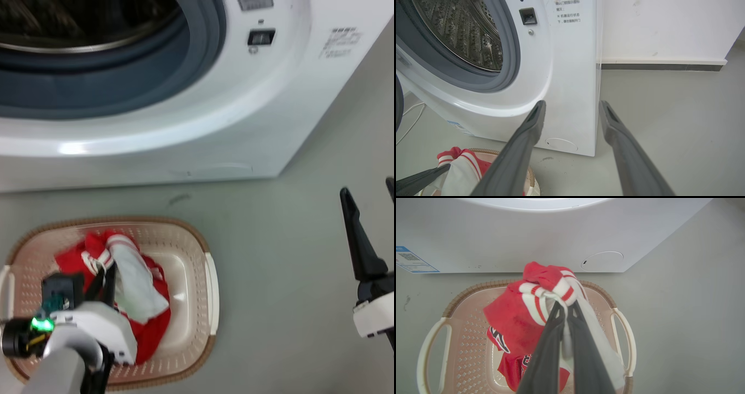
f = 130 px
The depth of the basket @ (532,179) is 32.6cm.
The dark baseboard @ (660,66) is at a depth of 78.5cm.
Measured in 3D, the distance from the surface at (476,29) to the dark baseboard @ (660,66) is 99.0cm.
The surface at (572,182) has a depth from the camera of 45.6cm.
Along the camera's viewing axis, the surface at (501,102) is 38.0cm out.
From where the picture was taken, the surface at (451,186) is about 23.6cm away.
